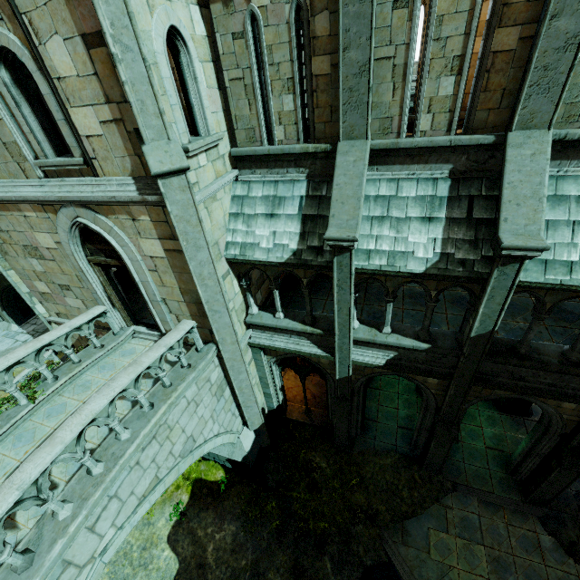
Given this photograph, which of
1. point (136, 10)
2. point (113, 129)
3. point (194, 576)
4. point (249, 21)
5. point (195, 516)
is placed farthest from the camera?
point (195, 516)

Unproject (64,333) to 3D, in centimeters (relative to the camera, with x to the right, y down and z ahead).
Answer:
(-585, 114, 753)

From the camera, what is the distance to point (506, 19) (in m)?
4.80

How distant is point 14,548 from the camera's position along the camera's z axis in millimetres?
4777

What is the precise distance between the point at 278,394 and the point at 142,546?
6.71 metres

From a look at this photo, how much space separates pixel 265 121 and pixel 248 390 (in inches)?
306

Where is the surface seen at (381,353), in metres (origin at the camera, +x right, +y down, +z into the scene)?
(2.64, 1.85, 8.41)

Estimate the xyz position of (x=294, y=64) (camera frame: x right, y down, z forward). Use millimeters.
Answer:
(104, -4678, 6023)

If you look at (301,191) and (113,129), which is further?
(301,191)

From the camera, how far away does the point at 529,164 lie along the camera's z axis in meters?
5.30

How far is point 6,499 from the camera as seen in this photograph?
399 centimetres

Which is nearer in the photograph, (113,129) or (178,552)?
(113,129)

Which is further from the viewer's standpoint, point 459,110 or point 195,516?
point 195,516

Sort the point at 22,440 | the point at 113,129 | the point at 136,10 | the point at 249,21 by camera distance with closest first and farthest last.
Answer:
1. the point at 136,10
2. the point at 113,129
3. the point at 249,21
4. the point at 22,440

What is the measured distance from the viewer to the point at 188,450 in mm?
7660

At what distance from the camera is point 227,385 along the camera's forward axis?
9312mm

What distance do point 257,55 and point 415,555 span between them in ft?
47.3

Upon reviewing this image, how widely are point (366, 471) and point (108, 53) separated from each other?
13.5m

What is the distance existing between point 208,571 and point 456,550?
7.86 m

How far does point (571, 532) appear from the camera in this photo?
29.6 feet

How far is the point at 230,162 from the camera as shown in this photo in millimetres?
7703

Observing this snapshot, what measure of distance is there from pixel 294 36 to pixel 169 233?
4.72 meters

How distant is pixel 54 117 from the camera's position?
18.9 ft
